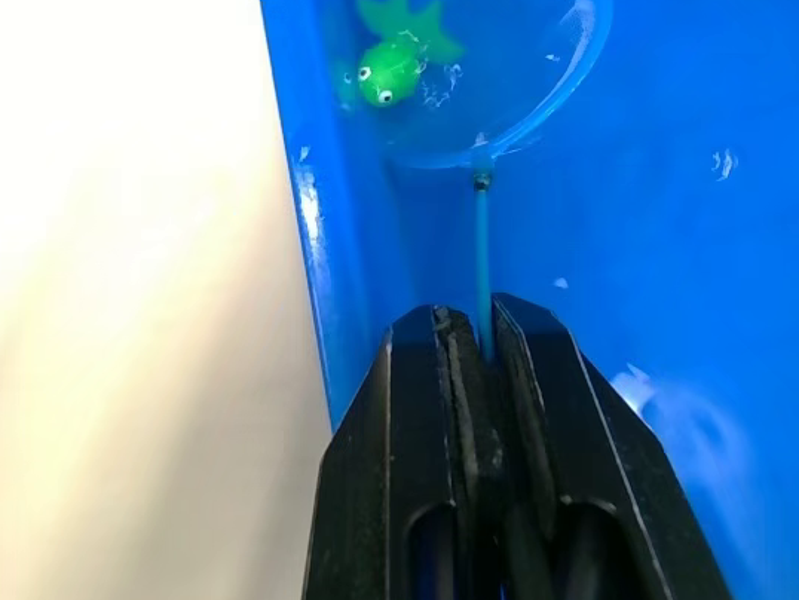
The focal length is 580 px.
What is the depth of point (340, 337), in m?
0.09
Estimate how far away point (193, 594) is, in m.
0.17
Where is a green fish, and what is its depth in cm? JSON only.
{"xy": [392, 67], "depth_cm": 14.4}
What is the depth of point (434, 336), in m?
0.08
